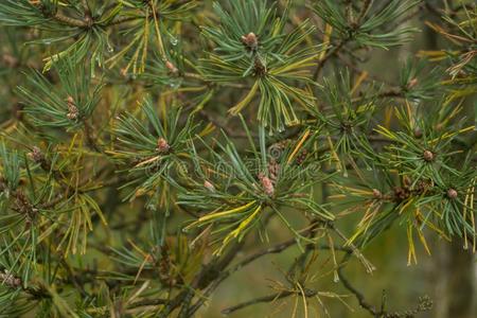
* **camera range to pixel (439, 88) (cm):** 101.2
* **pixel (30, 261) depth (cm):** 90.2
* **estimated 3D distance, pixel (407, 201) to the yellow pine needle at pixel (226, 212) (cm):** 16.5
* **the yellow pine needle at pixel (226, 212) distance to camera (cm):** 85.6
